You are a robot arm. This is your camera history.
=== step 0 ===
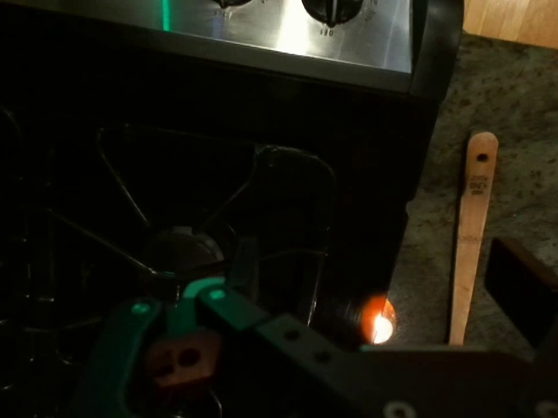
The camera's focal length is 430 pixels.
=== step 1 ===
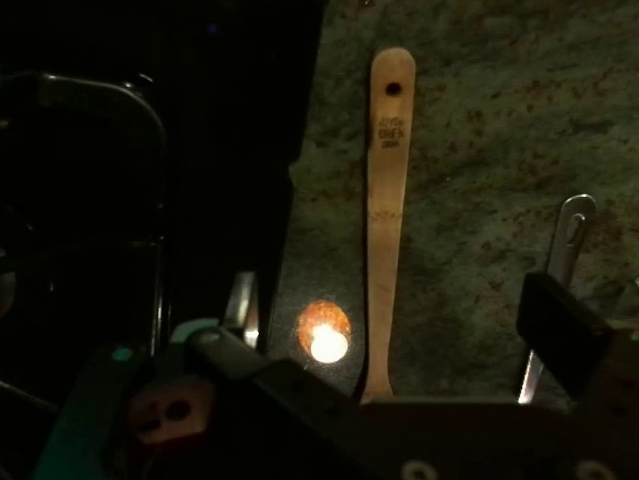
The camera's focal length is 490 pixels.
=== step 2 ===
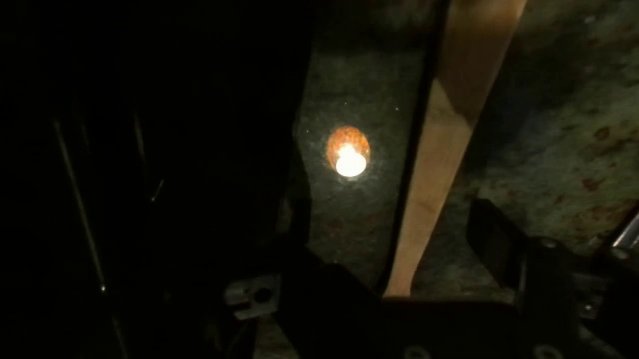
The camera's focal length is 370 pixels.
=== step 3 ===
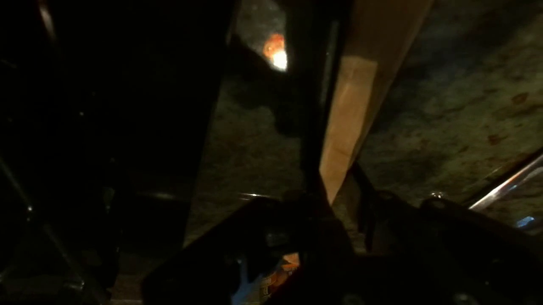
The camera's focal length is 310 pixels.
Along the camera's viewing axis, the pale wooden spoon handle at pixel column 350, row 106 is 12.5 cm out.
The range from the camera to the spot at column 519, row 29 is 10.5 cm.
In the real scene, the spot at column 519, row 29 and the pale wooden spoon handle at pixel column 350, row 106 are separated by 6.0 cm, point to point.
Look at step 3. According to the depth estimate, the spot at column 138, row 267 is 31.1 cm from the camera.
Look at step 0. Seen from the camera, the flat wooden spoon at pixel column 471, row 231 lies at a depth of 35.3 cm.
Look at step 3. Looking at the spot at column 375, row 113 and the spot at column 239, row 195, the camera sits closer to the spot at column 375, row 113.
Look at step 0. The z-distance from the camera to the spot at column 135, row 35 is 30.6 cm.
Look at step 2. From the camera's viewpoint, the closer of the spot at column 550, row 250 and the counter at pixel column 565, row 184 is the spot at column 550, row 250.
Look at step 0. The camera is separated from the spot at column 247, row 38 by 30.8 cm.
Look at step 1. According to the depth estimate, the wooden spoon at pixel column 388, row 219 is 28.7 cm from the camera.
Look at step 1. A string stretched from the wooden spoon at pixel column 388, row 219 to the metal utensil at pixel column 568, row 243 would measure 11.6 cm.
